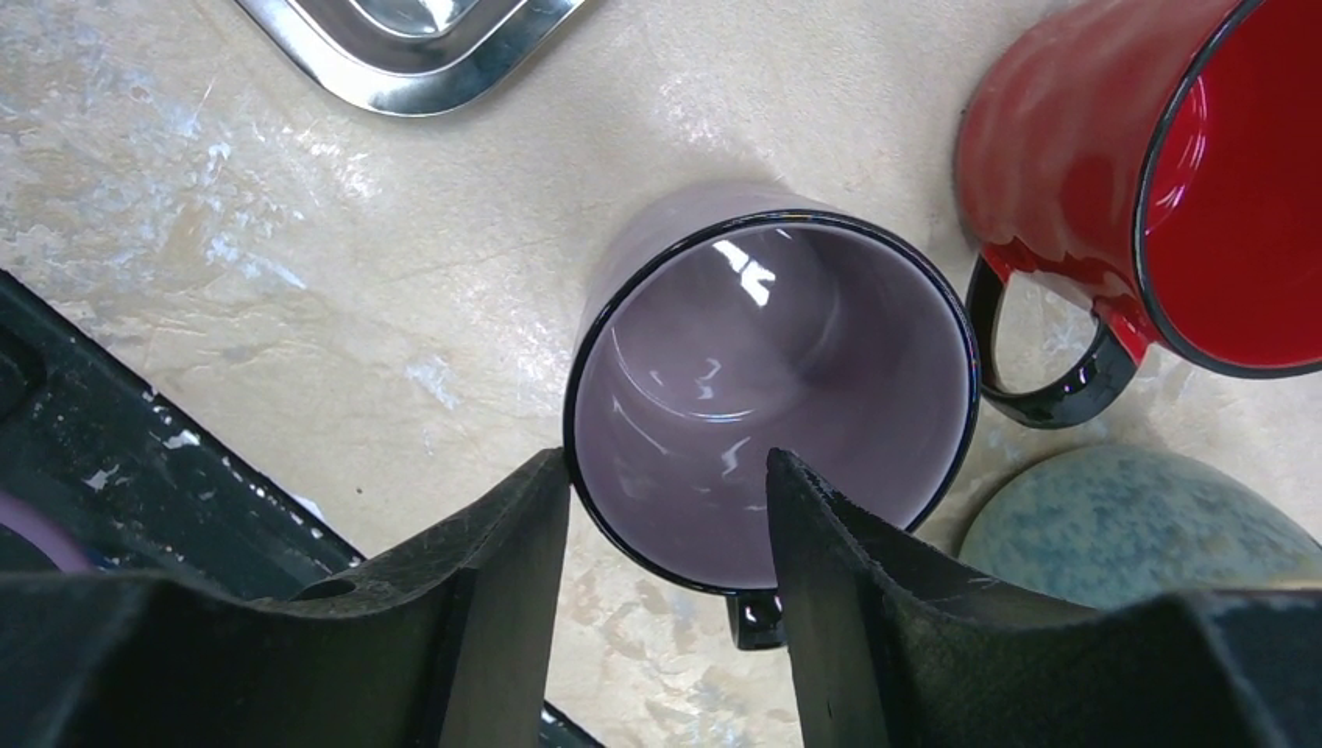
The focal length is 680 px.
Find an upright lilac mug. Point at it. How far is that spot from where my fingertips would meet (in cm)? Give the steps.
Where the fingertips would meet: pixel (664, 503), depth: about 14.8 cm
Upright lilac mug: pixel (780, 360), depth: about 22.0 cm
Ahead = object depth - fingertip depth = 22.0 - 14.8 = 7.2 cm
Right of the fingertips: about 3.6 cm
Down from the fingertips: about -3.4 cm
Straight-line distance = sqrt(ahead^2 + right^2 + down^2) = sqrt(7.2^2 + 3.6^2 + (-3.4)^2) = 8.7 cm
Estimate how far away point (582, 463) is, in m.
0.140
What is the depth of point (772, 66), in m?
0.194
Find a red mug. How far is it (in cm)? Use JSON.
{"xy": [1090, 156], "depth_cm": 14.3}
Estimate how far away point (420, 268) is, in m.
0.207
